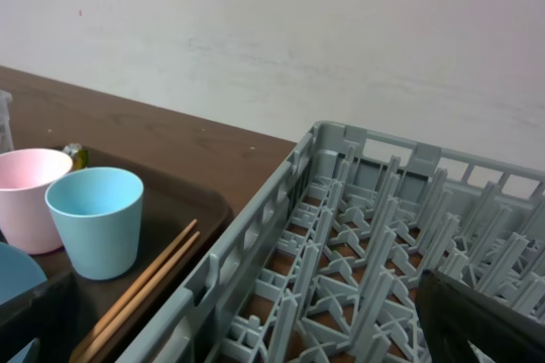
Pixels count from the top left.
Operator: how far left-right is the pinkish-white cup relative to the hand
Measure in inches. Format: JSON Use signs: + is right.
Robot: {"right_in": -9.0}
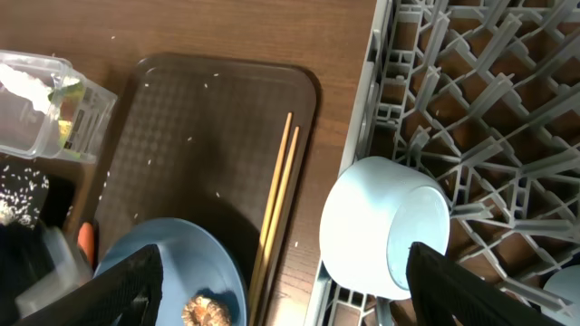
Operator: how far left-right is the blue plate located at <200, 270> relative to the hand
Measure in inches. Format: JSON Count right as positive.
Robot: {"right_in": -4.2}
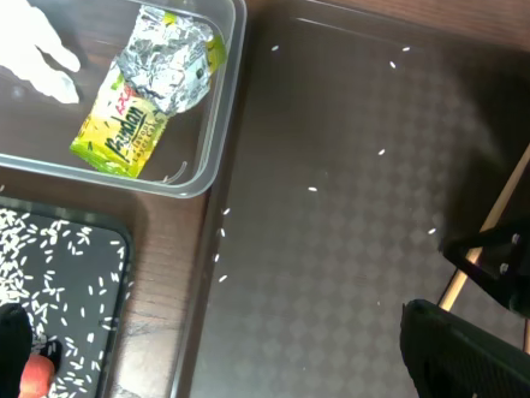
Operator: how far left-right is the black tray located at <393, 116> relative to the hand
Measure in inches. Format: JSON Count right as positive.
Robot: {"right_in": 5.9}
